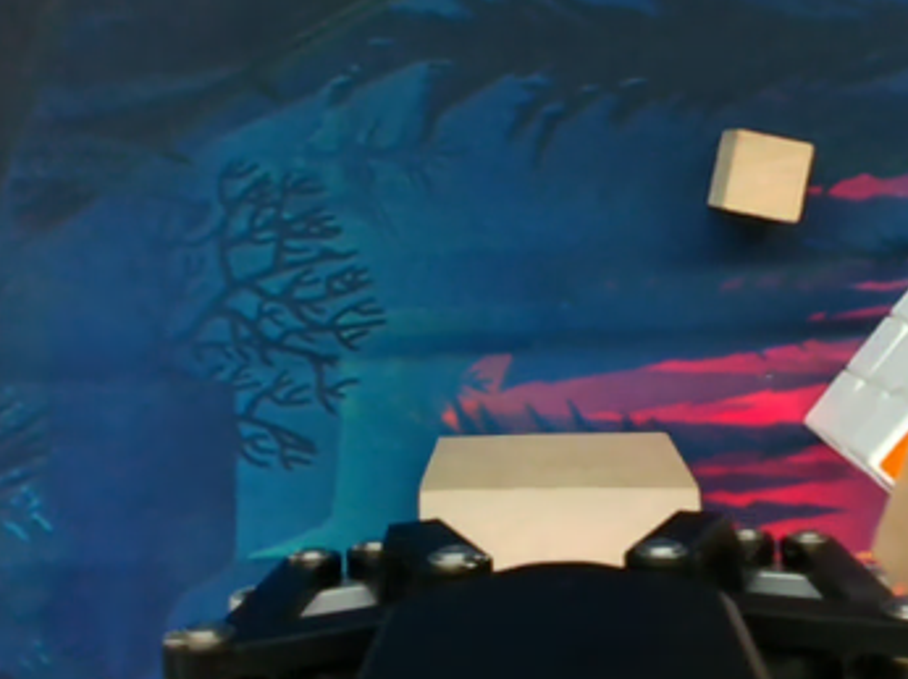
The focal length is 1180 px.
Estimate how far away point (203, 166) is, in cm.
30.5
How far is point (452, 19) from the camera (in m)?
0.31
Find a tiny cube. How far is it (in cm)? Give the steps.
Pixel: (762, 166)
Opposite edges: (717, 167), (807, 185)
Size in the image = √((807 - 717)² + (185 - 167)²) = 92 px
Real size ≈ 2.3 cm
Depth = focal length × real size / size in the image = 1180 × 2.3 / 92 = 29.5 cm
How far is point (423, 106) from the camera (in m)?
0.31
